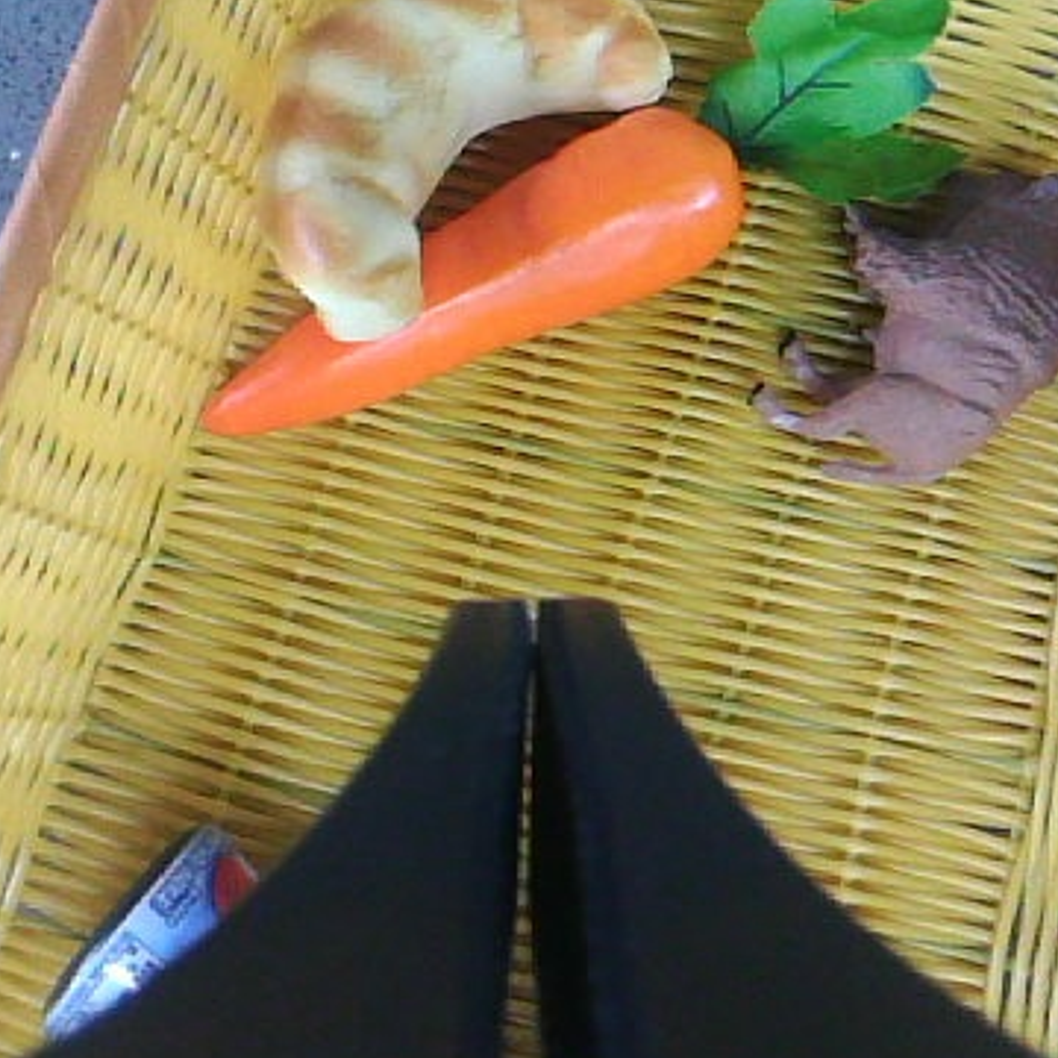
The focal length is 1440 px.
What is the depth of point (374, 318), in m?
0.32
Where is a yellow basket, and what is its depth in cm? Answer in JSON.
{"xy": [1041, 697], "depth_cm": 34.4}
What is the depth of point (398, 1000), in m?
0.06
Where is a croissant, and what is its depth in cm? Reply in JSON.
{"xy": [465, 48], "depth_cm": 34.1}
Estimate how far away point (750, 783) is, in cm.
33.9
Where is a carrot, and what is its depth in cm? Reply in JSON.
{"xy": [636, 204], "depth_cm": 33.5}
